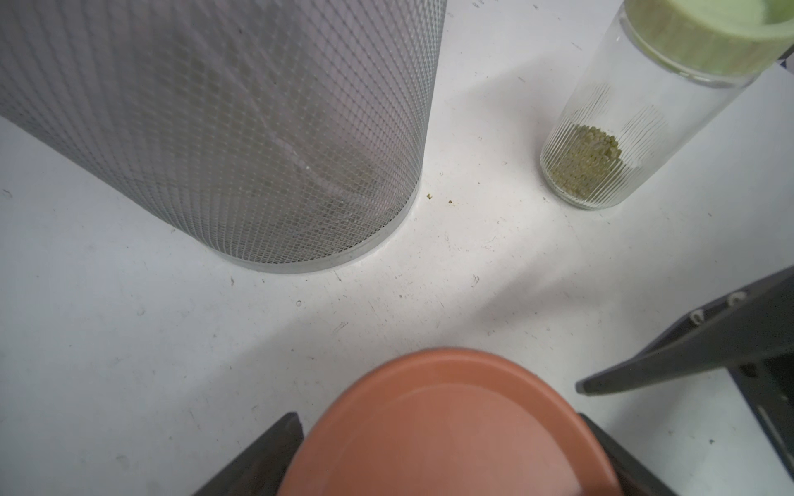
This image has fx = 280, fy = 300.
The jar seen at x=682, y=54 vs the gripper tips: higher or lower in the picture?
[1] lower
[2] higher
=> 2
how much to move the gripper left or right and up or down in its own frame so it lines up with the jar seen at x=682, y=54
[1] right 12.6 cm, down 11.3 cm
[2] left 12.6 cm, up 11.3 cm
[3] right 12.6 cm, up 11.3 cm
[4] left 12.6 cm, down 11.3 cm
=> 3
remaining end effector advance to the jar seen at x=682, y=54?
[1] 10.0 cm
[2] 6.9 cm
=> 1
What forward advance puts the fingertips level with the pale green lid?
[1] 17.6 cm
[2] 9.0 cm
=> 2
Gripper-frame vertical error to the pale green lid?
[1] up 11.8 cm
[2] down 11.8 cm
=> 1
